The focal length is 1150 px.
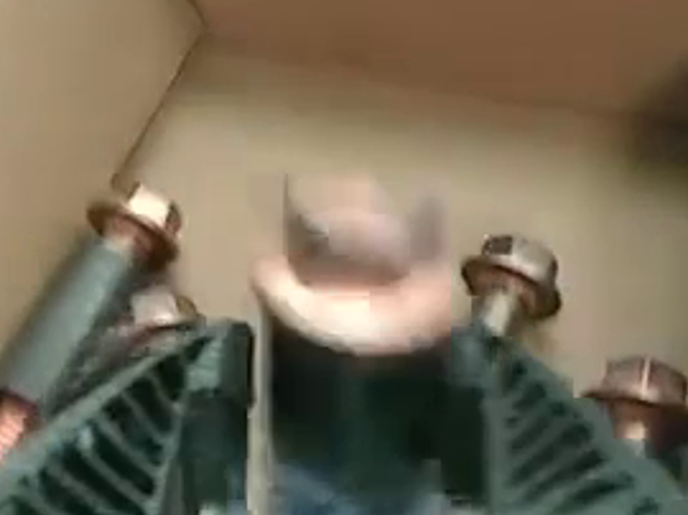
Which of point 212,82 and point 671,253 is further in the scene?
point 212,82

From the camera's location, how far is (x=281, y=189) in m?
0.254

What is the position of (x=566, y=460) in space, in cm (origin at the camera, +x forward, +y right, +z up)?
(10.3, 2.0, -1.8)

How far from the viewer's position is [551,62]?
0.805ft

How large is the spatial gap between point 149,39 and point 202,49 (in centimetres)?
2.1

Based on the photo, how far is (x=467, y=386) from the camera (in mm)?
114

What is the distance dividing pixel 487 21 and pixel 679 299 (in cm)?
6.9

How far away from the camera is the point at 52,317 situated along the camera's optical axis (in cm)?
22.2

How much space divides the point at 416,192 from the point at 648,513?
15.7 cm

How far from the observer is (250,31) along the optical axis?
271 mm

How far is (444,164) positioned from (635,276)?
4.8 centimetres

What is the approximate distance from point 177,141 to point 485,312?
8.9 centimetres

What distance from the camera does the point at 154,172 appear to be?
260 millimetres

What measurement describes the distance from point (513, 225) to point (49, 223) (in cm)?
9.7

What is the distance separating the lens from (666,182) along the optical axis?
0.244 metres

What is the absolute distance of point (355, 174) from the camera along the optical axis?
25.4cm

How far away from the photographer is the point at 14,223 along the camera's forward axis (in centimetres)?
23.0

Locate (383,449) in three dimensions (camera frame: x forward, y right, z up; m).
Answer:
(0.116, 0.004, -0.019)

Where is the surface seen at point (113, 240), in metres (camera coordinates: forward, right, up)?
(0.232, -0.046, 0.003)
